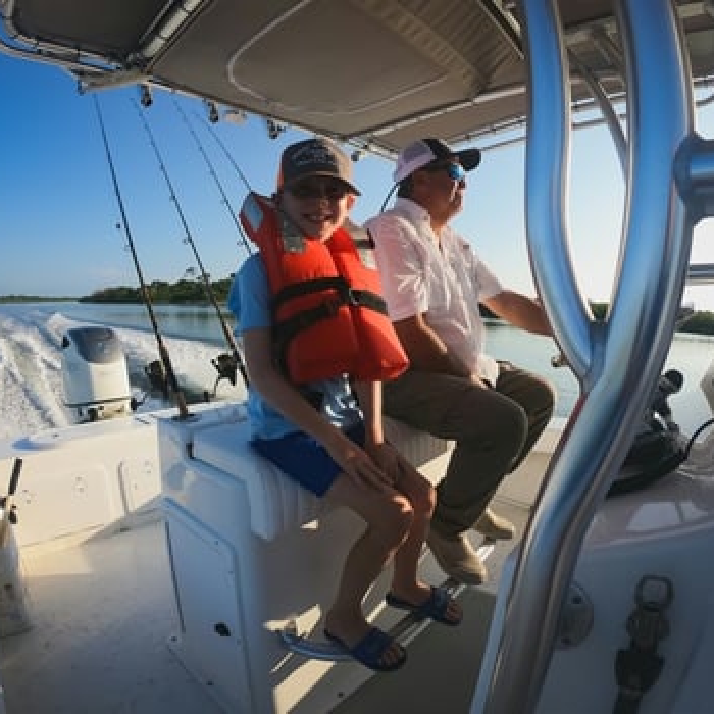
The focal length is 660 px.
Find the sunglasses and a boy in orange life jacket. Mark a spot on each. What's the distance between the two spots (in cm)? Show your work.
Sunglasses: at (319, 190), depth ≈ 159.2 cm
Boy in orange life jacket: at (331, 413), depth ≈ 162.0 cm
Difference in the image plane ≈ 54.0 cm
Depth difference = 162.0 − 159.2 = 2.8 cm
Straight-line distance = √(difference in the image plane² + depth difference²) = √(54.0² + 2.8²) = 54.1 cm
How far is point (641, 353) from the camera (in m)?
0.68
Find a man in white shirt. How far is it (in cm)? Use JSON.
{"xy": [453, 351], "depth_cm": 182.5}
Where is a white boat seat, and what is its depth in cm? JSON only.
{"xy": [276, 484], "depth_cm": 145.9}
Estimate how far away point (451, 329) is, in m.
1.84
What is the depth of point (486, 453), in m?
1.66
